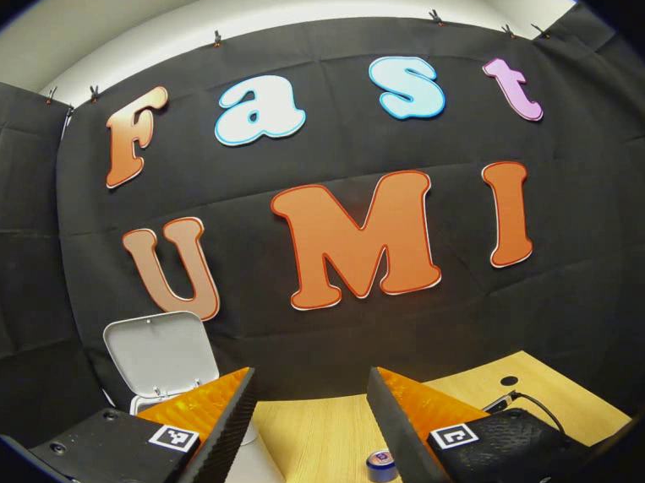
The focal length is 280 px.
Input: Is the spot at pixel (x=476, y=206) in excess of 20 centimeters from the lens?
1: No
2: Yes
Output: 2
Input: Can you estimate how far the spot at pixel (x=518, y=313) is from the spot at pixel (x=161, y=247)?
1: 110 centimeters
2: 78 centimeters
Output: 1
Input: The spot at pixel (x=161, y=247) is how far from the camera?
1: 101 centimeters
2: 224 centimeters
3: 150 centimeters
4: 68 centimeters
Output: 4
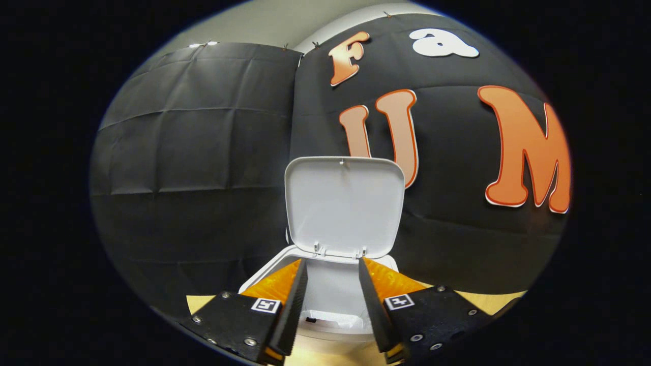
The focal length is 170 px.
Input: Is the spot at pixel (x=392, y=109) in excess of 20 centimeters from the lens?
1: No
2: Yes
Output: 2
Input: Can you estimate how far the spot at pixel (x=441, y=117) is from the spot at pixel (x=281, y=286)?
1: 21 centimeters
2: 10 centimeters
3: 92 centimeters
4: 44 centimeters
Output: 4
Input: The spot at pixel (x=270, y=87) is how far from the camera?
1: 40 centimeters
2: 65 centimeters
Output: 2
